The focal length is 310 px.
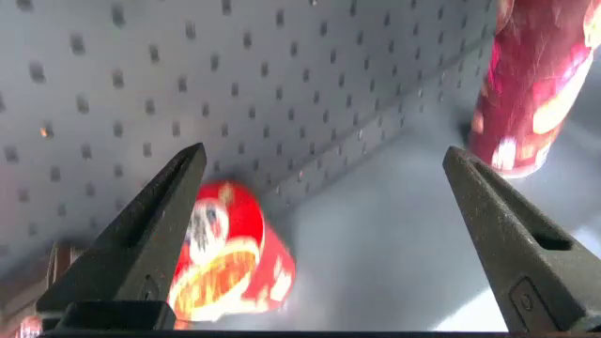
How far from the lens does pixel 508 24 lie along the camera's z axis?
196mm

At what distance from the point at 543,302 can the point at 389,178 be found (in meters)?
0.248

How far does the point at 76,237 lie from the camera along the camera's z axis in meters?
0.238

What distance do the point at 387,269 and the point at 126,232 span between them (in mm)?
239

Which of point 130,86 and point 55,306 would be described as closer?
point 55,306

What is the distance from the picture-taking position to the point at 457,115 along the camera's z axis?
12.80 inches

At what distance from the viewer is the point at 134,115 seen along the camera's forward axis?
0.636ft

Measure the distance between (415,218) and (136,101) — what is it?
0.801 feet

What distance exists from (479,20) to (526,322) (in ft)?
0.933

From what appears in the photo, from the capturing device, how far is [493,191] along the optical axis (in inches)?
3.79

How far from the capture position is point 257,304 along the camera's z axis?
0.839 ft

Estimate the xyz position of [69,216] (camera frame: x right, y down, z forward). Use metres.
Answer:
(-0.167, 0.031, 0.222)

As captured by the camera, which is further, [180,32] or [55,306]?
[180,32]

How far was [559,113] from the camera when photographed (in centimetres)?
21.9

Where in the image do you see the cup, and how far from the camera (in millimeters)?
[230, 258], 220 millimeters

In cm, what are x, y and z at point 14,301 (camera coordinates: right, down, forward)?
(-19.9, 9.0, 21.4)

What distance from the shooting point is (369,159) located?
0.339m

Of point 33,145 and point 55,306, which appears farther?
point 33,145
